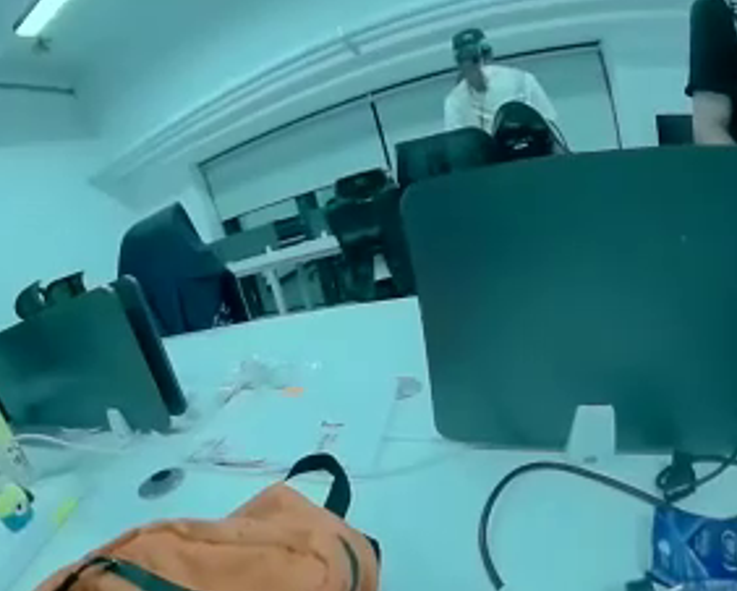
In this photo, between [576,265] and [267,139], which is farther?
[267,139]

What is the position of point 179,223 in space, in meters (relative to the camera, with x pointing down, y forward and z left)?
(-0.264, 1.229, 0.601)

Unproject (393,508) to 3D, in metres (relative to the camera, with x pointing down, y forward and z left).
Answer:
(0.183, 0.324, -0.031)

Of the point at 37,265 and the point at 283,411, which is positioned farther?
the point at 37,265

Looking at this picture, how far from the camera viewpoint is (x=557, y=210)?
30.3 centimetres

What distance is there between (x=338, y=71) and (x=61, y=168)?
97.80 inches

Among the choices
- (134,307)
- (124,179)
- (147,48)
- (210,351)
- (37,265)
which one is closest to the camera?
(134,307)

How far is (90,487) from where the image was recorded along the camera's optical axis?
1.307 ft

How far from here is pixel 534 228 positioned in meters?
0.31

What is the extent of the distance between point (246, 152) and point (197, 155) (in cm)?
46.6

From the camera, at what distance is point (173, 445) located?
48.2 centimetres

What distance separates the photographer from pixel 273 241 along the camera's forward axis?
362.5 centimetres

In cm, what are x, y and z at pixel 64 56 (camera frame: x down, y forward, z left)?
(-246.4, 288.6, 252.8)

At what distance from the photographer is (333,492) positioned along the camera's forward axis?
0.28m

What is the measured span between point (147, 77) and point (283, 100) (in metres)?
1.29

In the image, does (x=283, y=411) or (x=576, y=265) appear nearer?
(x=576, y=265)

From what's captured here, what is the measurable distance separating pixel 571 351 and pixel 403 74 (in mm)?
3344

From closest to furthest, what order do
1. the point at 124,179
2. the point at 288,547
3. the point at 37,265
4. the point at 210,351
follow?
the point at 288,547 < the point at 210,351 < the point at 37,265 < the point at 124,179

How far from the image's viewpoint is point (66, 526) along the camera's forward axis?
1.047 feet

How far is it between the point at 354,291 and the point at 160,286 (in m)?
1.63

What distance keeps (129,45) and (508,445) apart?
4236mm

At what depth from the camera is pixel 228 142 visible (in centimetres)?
351.7

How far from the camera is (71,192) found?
295.7 cm
